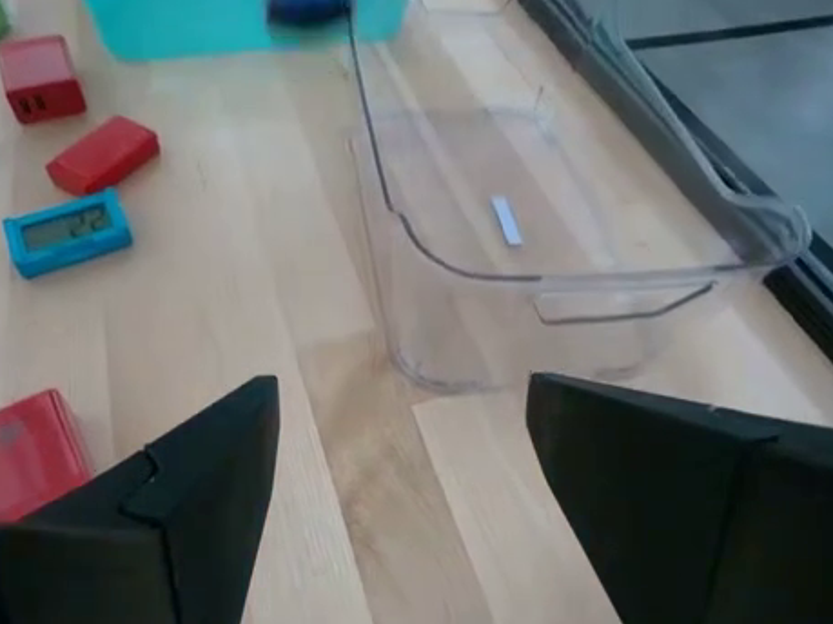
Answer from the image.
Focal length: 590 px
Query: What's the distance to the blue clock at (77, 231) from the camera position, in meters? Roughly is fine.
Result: 0.33 m, roughly.
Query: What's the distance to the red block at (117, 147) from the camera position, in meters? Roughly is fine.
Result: 0.37 m, roughly.
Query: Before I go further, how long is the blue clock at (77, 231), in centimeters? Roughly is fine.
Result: Approximately 6 cm.
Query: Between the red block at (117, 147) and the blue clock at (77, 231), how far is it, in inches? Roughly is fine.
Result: Approximately 3 in.
